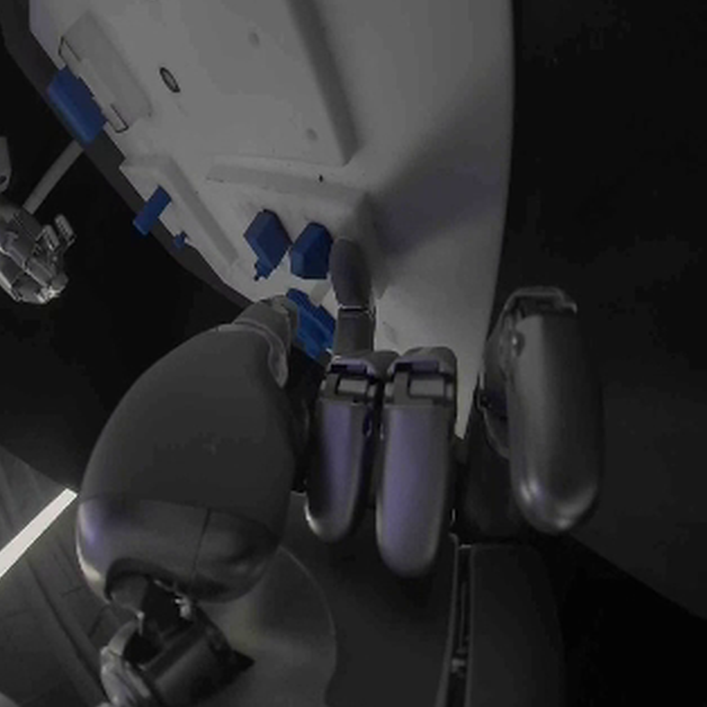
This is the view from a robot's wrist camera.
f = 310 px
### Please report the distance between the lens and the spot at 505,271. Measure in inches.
3.9

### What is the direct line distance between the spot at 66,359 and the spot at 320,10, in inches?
54.8

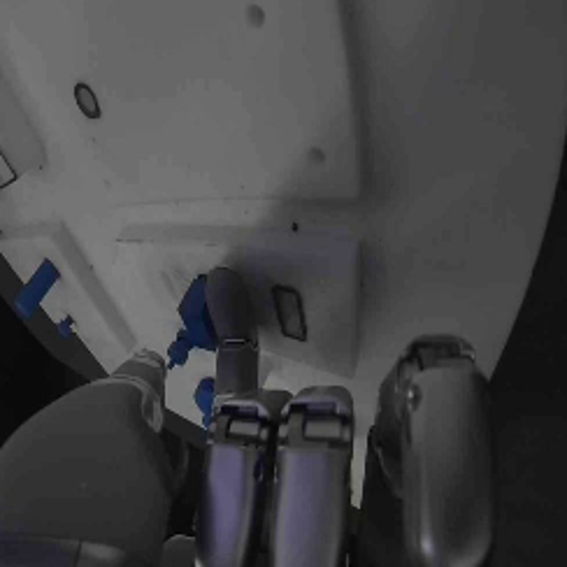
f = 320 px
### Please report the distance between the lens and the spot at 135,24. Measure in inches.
2.9

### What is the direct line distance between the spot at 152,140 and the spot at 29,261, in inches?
8.1

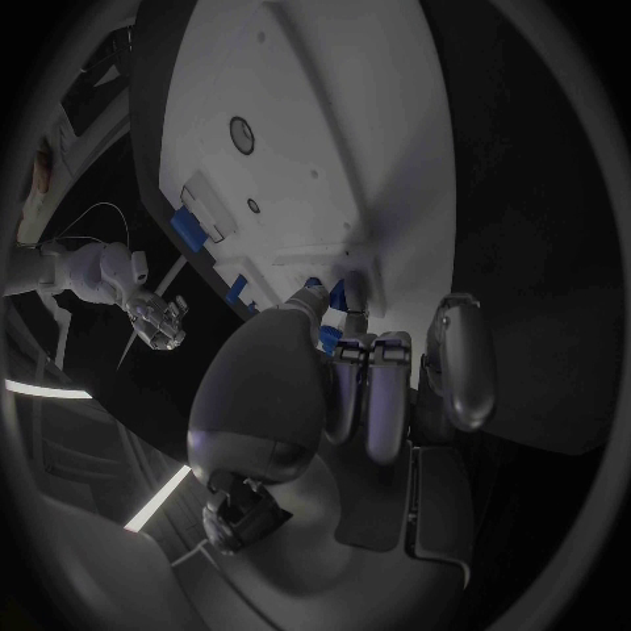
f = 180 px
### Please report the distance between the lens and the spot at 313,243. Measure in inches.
5.1

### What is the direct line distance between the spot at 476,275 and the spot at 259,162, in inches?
5.7

